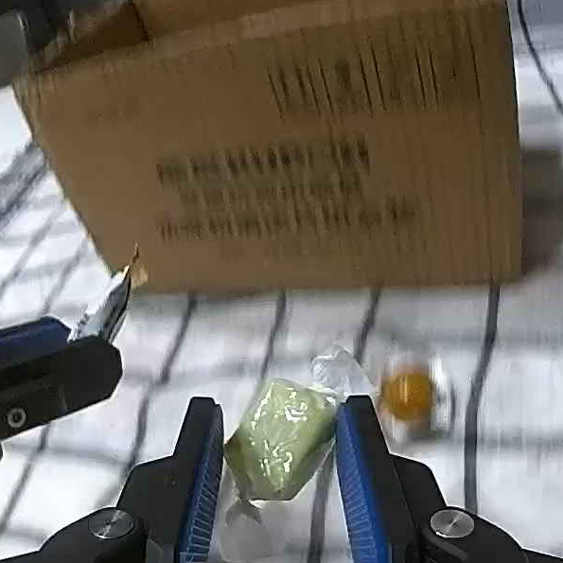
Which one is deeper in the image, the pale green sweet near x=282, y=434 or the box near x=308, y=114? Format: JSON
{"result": "box"}
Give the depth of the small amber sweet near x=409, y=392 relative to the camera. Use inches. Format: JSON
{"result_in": 9.4}
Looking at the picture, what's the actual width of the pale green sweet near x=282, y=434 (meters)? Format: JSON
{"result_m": 0.019}
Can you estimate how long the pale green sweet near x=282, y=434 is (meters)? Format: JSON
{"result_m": 0.028}
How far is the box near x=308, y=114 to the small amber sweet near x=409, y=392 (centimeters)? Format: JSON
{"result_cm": 12.3}
